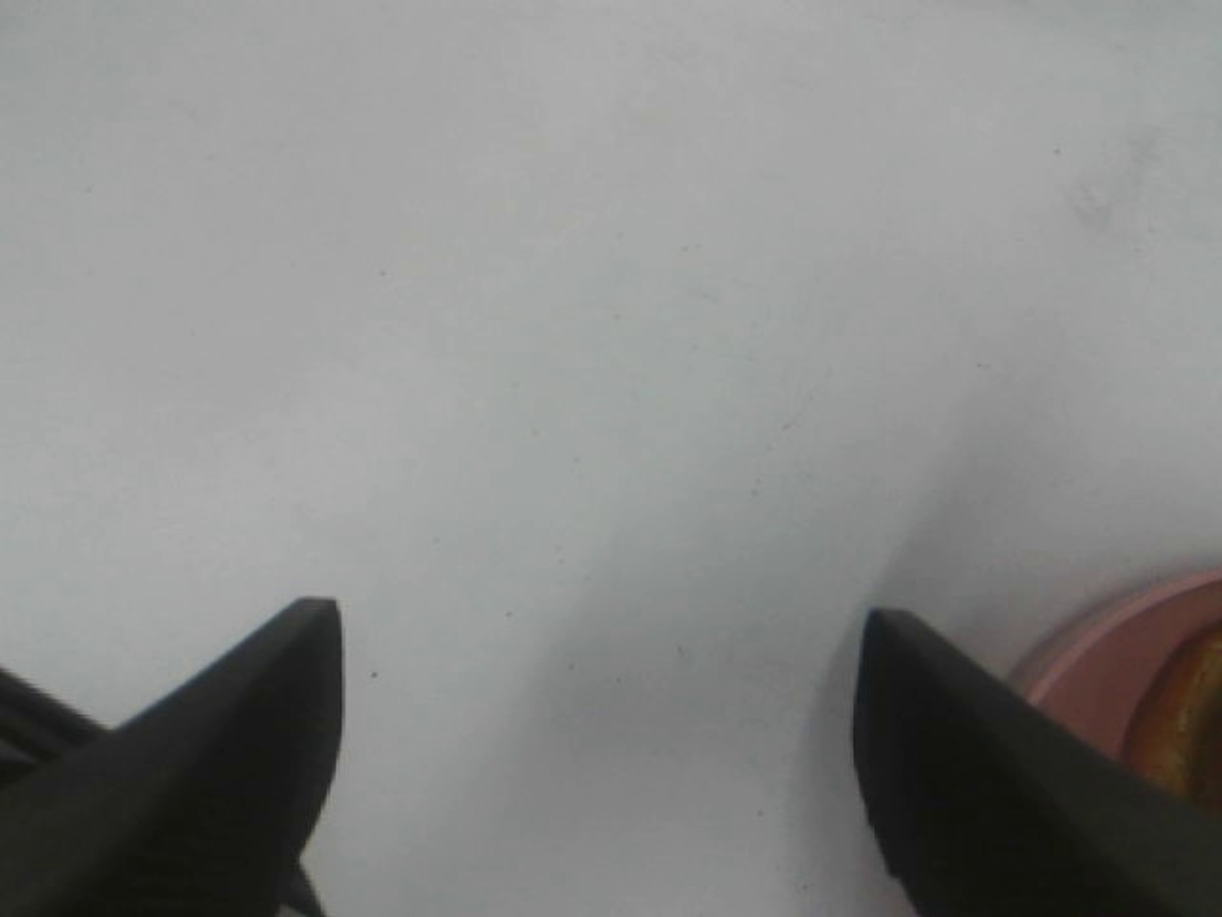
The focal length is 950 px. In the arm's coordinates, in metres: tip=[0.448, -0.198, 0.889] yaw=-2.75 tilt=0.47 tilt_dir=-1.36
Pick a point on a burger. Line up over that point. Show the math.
Burger: at (1194, 713)
Where the gripper would land: (552, 587)
Gap right in the image: about 0.164 m
Gap up in the image: about -0.031 m
Image right, in the arm's axes = (cos(yaw), sin(yaw)) = (cos(-2.75), sin(-2.75)) = (-0.924, -0.382)
Image up, in the arm's axes = (-sin(yaw), cos(yaw)) = (0.382, -0.924)
Move = gap right * image right + gap up * image up = 0.164 * (-0.924, -0.382) + (-0.031) * (0.382, -0.924) = (-0.163, -0.034) m
New position = tip + move = (0.448, -0.198) + (-0.163, -0.034) = (0.285, -0.232) m
Length of the move = sqrt((-0.163)^2 + (-0.034)^2) = 0.167 m
Lined up to begin with (within 0.02 m)? 0.167 >= 0.02, so no
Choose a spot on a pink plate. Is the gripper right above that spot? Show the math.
Pink plate: at (1108, 660)
Where the gripper would land: (552, 587)
Gap right in the image: about 0.150 m
Gap up in the image: about -0.020 m
Image right, in the arm's axes = (cos(yaw), sin(yaw)) = (cos(-2.75), sin(-2.75)) = (-0.924, -0.382)
Image up, in the arm's axes = (-sin(yaw), cos(yaw)) = (0.382, -0.924)
Move = gap right * image right + gap up * image up = 0.150 * (-0.924, -0.382) + (-0.020) * (0.382, -0.924) = (-0.146, -0.039) m
New position = tip + move = (0.448, -0.198) + (-0.146, -0.039) = (0.302, -0.237) m
Length of the move = sqrt((-0.146)^2 + (-0.039)^2) = 0.151 m
Lined up (within 0.02 m)? 0.151 >= 0.02, so no
